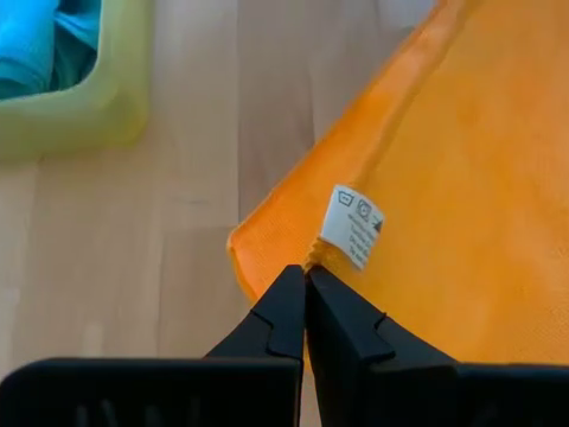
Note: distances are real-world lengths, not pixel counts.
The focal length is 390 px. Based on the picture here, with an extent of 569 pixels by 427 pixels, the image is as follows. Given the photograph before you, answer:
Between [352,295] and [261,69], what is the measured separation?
0.21 m

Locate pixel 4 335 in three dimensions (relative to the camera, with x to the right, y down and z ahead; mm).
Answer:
(-170, 74, 223)

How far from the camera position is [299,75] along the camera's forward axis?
9.78 inches

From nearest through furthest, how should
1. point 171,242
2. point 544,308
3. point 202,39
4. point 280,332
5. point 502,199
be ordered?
point 280,332
point 544,308
point 502,199
point 171,242
point 202,39

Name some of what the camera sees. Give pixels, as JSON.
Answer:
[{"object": "white care label", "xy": [352, 225]}]

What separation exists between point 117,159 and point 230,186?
0.08 metres

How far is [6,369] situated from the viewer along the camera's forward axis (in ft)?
0.71

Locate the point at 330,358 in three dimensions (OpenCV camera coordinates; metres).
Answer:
(0.009, 0.030, 0.079)

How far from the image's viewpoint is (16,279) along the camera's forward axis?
23.3 cm

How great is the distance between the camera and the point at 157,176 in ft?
0.79

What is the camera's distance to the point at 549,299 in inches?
7.10

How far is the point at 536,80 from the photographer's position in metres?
0.22

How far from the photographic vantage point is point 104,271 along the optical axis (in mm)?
227

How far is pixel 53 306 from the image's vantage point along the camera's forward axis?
0.23 m

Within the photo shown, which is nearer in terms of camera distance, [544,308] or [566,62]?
[544,308]

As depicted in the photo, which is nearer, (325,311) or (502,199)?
(325,311)

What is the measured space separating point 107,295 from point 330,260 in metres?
0.17

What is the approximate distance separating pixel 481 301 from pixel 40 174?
0.906 ft
